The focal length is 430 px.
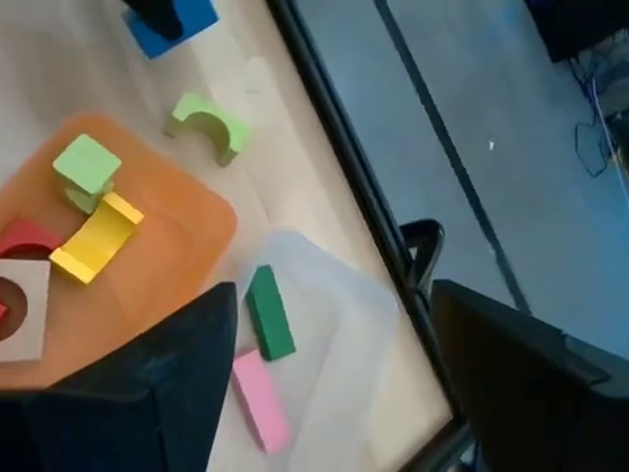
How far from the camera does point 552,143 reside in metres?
2.33

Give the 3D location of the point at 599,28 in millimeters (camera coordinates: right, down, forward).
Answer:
(1488, -1088, 2283)

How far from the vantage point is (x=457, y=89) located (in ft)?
6.66

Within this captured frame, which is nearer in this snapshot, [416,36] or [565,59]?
[416,36]

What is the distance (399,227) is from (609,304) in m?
2.42

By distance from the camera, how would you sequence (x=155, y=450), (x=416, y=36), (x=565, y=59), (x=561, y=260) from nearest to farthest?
1. (x=155, y=450)
2. (x=416, y=36)
3. (x=561, y=260)
4. (x=565, y=59)

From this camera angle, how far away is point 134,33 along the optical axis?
305 millimetres

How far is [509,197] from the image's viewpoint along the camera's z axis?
2059 millimetres

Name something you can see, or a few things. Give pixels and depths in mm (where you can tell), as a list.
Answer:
- clear tray (332, 302)
- pink bar (256, 399): 330 mm
- green cube (85, 163): 258 mm
- green bar (267, 315): 350 mm

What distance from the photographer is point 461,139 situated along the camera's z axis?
1967 millimetres

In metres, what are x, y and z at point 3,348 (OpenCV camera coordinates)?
(-0.187, 0.067, 0.244)

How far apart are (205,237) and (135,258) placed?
0.189 feet

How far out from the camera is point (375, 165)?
1683 millimetres

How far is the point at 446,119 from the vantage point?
1.94m

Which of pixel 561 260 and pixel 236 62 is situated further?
pixel 561 260

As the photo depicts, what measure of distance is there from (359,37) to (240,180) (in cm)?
164.7

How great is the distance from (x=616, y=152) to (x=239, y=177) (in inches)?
117.70

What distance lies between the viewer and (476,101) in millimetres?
2079
